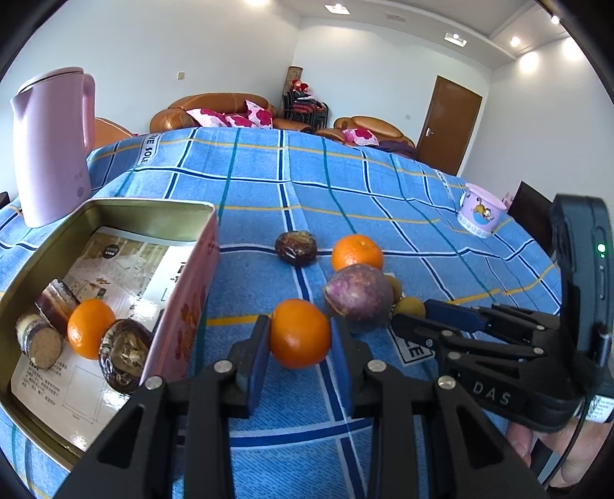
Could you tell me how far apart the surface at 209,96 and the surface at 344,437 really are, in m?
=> Around 2.92 meters
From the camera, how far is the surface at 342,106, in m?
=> Around 3.42 meters
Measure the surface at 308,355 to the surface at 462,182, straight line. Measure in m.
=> Around 0.63 meters
